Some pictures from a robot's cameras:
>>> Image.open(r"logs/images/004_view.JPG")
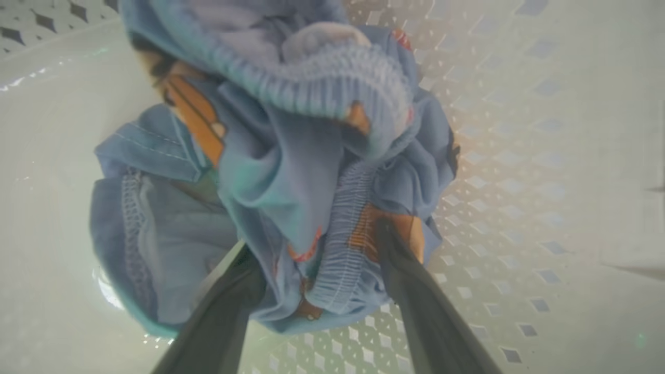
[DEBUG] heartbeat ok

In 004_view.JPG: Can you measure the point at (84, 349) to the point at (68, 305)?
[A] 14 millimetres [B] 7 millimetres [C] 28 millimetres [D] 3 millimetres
C
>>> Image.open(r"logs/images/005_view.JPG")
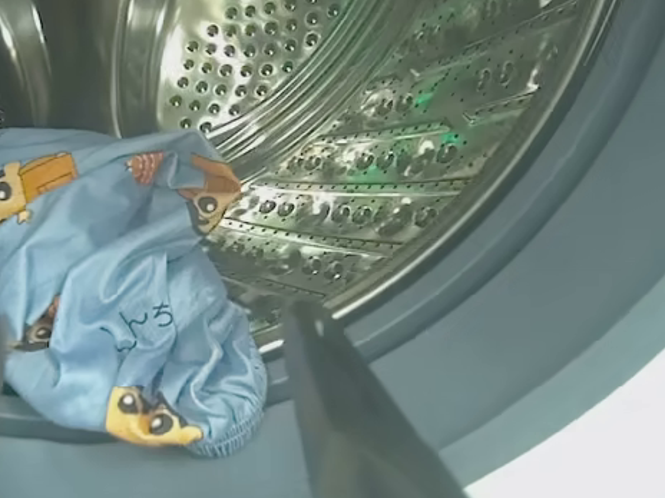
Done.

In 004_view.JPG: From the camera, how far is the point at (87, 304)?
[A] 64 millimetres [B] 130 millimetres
B
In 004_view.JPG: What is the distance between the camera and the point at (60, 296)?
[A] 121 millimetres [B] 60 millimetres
A
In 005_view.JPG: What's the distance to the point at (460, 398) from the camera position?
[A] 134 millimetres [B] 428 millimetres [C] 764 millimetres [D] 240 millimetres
D
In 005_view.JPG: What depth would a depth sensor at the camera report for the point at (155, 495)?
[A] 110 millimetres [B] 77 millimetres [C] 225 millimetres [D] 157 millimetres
C
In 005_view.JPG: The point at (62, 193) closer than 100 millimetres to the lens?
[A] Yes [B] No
B
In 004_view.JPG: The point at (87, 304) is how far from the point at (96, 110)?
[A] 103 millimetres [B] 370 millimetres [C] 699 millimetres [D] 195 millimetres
A
